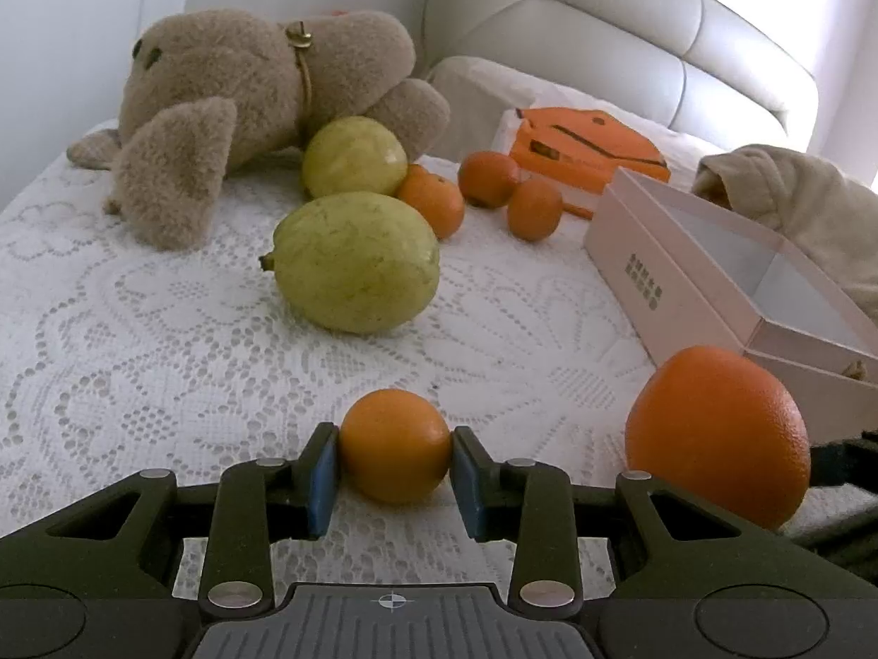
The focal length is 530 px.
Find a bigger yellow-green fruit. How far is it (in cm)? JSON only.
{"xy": [354, 259], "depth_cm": 19.2}
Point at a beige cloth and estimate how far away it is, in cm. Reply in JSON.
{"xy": [782, 177], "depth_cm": 39.6}
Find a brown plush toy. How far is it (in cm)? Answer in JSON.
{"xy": [221, 87], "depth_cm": 25.6}
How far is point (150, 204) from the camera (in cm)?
22.5
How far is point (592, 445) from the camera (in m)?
0.20
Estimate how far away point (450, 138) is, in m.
1.22
